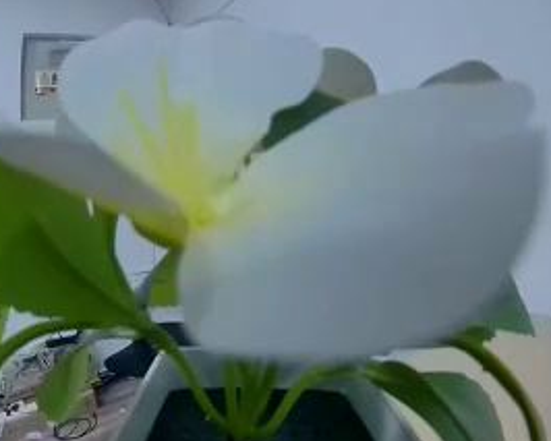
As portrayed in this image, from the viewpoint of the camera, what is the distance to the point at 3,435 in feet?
3.451

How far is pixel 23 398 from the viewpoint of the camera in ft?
3.870

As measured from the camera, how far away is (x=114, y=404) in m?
1.415

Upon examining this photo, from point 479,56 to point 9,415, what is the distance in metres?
2.383

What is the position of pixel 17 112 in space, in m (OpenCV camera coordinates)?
(-1.387, -0.685, 1.492)

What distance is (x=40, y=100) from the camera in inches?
62.32

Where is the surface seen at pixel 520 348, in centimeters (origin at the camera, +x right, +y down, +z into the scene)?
(43.2, 19.4, 43.3)

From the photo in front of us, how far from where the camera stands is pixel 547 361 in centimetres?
37.8

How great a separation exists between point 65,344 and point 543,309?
80.58 inches

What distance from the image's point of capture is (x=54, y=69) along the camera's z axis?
64.29 inches

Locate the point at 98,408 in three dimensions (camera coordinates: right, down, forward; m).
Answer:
(-1.004, 0.987, 1.373)

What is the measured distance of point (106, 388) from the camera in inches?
62.28

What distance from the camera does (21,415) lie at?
1129mm

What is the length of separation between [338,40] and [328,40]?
48mm

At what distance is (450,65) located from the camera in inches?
31.82
